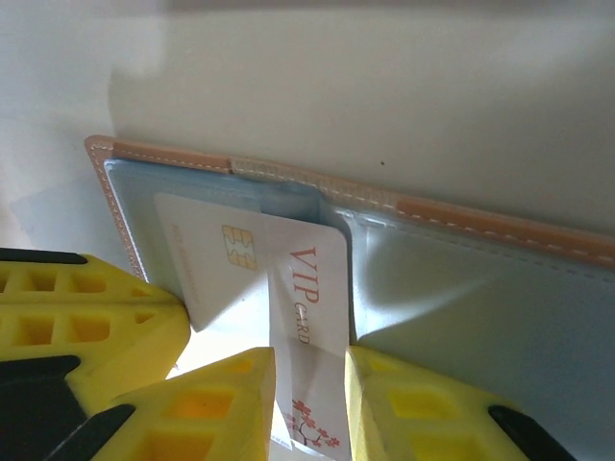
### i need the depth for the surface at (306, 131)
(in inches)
Maybe 3.1in.

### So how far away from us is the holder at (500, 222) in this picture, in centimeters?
It's roughly 6.4cm from the lens.

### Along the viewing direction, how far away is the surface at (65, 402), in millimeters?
Looks like 88mm.

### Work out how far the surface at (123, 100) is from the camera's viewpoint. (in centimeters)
About 10.8cm.

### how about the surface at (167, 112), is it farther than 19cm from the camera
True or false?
False.

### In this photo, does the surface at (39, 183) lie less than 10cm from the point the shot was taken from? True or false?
False.

